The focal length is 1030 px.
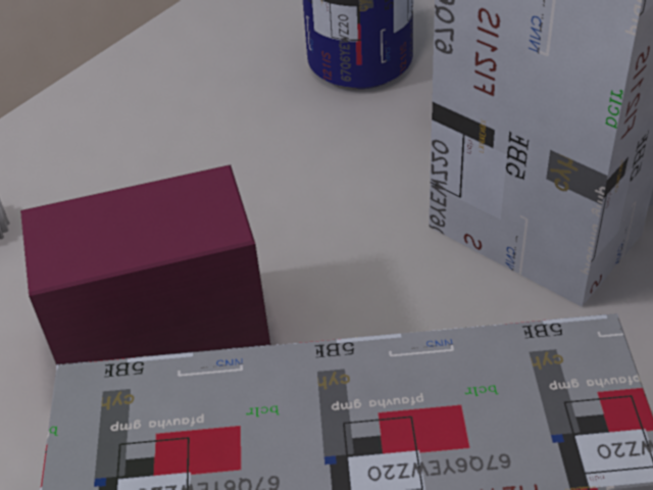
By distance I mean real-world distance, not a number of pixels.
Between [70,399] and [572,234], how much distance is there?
228 millimetres

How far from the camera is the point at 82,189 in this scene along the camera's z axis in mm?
562

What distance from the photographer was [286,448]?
14.26 inches

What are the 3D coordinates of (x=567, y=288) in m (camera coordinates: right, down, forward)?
(0.114, 0.020, 0.484)

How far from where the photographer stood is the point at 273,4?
67.6 cm

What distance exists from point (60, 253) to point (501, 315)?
0.203 meters

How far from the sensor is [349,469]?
0.355m

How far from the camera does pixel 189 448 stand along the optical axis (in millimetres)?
364

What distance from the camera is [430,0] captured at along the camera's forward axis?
2.199ft

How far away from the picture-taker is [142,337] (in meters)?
0.446

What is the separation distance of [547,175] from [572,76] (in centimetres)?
5.6

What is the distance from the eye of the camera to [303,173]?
1.843 feet

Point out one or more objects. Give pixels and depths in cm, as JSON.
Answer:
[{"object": "block", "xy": [146, 271], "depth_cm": 41.9}]

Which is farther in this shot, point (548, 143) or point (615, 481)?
point (548, 143)

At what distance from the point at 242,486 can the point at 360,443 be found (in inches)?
1.72

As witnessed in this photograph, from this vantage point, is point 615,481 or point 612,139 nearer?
point 615,481

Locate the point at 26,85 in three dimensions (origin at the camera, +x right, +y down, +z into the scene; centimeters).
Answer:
(-28.7, -15.3, 99.1)
